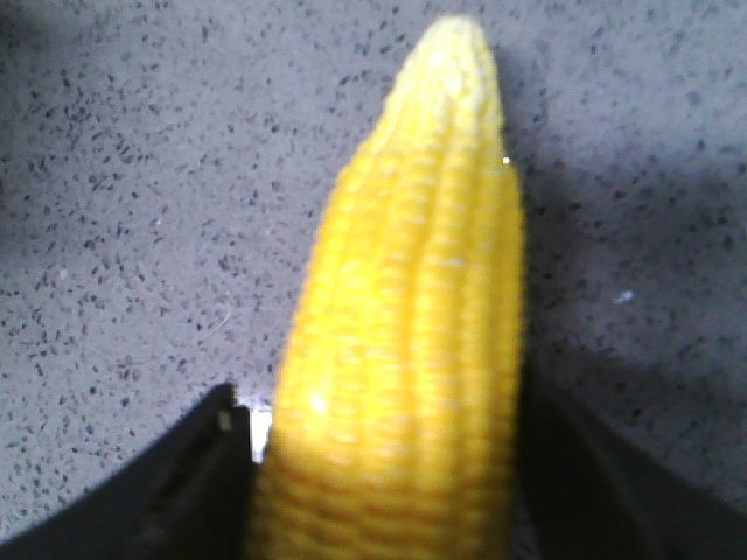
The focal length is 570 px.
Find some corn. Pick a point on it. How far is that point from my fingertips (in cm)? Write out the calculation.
Where the fingertips would meet: pixel (384, 424), depth ≈ 11.7 cm
Corn: pixel (388, 466), depth ≈ 9.4 cm
Ahead = object depth - fingertip depth = 9.4 - 11.7 = -2.3 cm
Right of the fingertips ≈ 0.0 cm
Down from the fingertips ≈ 0.1 cm
Straight-line distance = √(ahead² + right² + down²) = √((-2.3)² + 0.0² + 0.1²) = 2.3 cm
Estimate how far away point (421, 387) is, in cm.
9.7
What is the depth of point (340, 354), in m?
0.101
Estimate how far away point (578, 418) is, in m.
0.093
